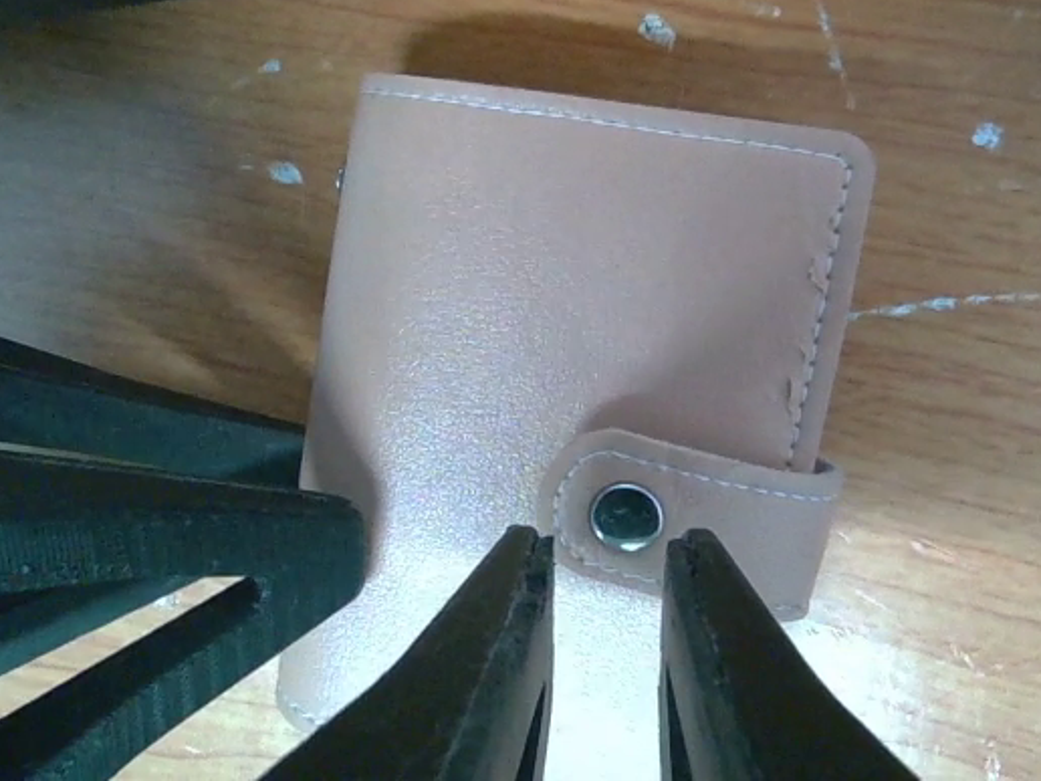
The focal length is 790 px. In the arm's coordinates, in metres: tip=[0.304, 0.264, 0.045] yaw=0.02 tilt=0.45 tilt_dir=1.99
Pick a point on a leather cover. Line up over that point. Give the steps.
Leather cover: pixel (590, 295)
Where the gripper would land: (632, 527)
Gap right in the image: about -0.006 m
Gap up in the image: about 0.032 m
Image right, in the arm's axes = (cos(yaw), sin(yaw)) = (cos(0.02), sin(0.02)) = (1.000, 0.020)
Image up, in the arm's axes = (-sin(yaw), cos(yaw)) = (-0.020, 1.000)
Move = gap right * image right + gap up * image up = -0.006 * (1.000, 0.020) + 0.032 * (-0.020, 1.000) = (-0.007, 0.032) m
Goal = tip + move = (0.304, 0.264) + (-0.007, 0.032) = (0.297, 0.296) m
Length of the move = sqrt((-0.007)^2 + 0.032^2) = 0.033 m
Lined up to begin with (within 0.02 m)? 0.033 >= 0.02, so no
